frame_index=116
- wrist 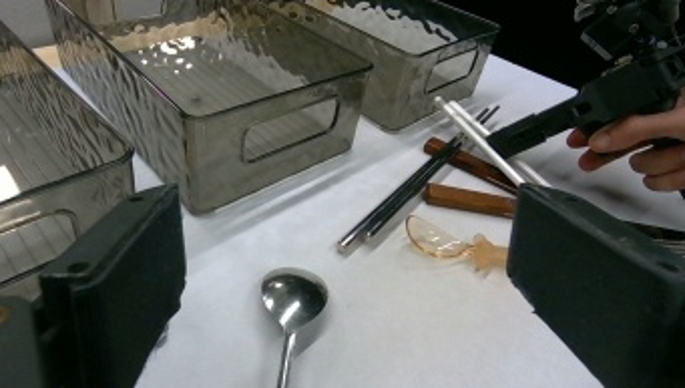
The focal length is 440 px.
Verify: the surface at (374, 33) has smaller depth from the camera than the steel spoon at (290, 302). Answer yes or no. No.
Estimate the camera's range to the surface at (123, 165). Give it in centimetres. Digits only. 19.6
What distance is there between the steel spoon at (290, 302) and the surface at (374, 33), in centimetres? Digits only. 40.5
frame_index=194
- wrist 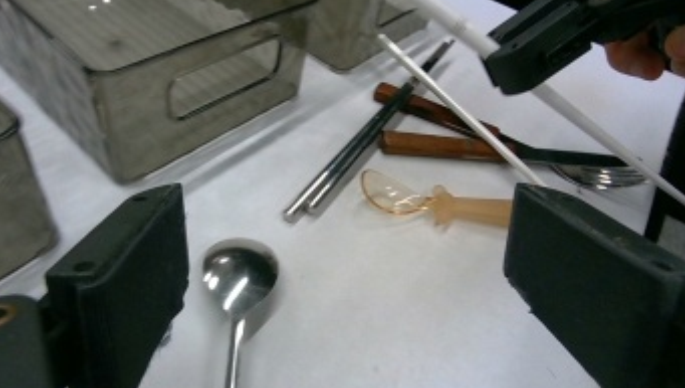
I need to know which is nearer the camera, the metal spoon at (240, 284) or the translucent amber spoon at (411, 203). metal spoon
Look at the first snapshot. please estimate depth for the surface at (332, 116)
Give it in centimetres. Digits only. 35.4
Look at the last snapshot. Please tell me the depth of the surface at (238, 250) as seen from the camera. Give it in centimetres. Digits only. 22.1
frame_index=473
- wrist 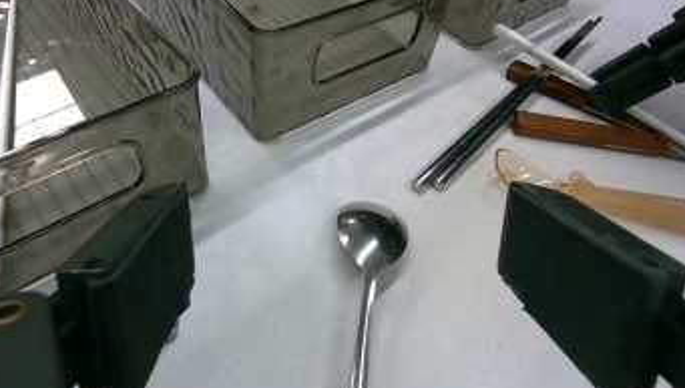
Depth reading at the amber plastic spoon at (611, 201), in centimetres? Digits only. 25.4
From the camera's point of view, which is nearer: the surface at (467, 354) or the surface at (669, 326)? surface at (669, 326)
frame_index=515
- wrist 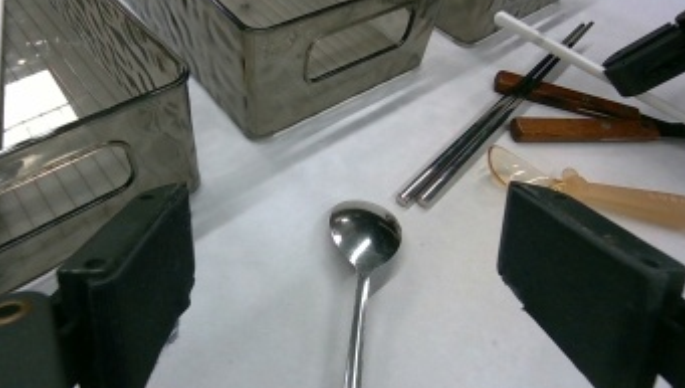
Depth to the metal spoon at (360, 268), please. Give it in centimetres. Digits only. 20.1
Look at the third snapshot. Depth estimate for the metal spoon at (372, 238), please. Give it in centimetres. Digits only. 22.2
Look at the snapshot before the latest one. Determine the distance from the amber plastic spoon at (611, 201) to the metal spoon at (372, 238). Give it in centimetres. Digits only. 14.1
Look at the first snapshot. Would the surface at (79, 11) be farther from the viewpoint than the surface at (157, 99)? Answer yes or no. Yes.
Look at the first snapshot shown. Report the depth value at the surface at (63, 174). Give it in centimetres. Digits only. 28.0
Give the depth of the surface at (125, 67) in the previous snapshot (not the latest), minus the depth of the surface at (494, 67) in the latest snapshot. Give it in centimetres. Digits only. -8.3
